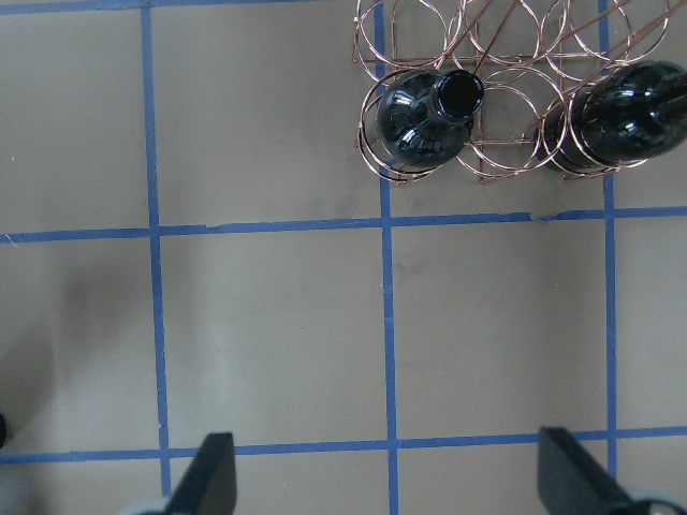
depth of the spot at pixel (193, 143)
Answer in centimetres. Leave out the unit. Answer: 52.0
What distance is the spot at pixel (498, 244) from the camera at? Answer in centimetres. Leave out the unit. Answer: 52.7
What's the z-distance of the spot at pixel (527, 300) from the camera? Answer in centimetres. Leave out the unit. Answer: 53.0
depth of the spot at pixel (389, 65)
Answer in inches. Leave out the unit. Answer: 20.4
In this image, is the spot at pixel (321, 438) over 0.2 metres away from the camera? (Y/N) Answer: Y
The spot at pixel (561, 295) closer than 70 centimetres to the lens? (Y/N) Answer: Y
